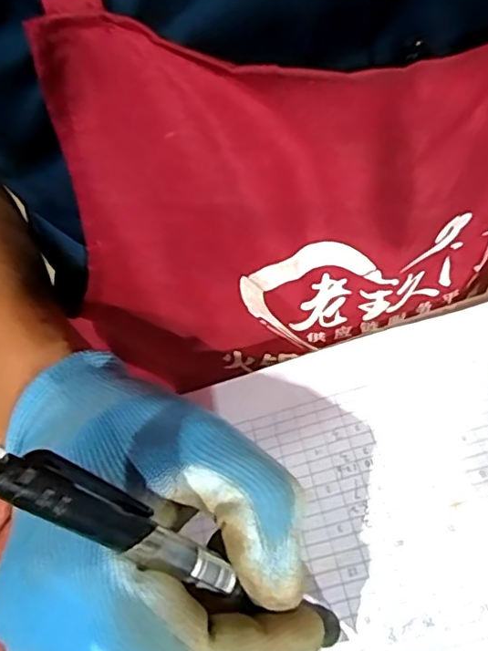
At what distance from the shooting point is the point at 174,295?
0.944ft

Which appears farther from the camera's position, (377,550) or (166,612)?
(377,550)

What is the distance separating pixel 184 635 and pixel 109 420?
7.8 centimetres

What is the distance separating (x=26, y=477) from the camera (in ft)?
0.47

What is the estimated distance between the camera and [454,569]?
0.22m

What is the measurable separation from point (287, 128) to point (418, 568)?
0.564 ft

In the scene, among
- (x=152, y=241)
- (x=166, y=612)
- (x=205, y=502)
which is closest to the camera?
(x=166, y=612)

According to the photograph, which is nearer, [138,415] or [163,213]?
[138,415]

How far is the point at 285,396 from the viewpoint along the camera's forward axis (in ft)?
0.91

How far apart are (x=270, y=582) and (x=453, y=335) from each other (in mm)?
157

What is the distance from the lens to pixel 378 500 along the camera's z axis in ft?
0.79

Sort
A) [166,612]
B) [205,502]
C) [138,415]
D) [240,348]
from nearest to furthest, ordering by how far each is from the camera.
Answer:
1. [166,612]
2. [205,502]
3. [138,415]
4. [240,348]

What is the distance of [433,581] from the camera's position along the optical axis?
0.22m

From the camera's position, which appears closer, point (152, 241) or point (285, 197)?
point (285, 197)

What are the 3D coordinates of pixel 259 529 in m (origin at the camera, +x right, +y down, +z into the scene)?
(0.005, 0.061, 0.175)

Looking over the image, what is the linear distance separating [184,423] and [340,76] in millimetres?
127

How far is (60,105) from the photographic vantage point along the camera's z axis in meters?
0.19

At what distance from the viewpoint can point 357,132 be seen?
0.18 metres

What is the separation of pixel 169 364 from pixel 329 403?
0.12 metres

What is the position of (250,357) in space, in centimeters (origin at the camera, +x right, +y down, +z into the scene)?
(0.4, 1.8, 32.3)

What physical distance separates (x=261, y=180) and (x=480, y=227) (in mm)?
110

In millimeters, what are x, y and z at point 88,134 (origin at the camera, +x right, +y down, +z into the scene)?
(-58, -71, 201)

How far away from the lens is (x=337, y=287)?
270 millimetres
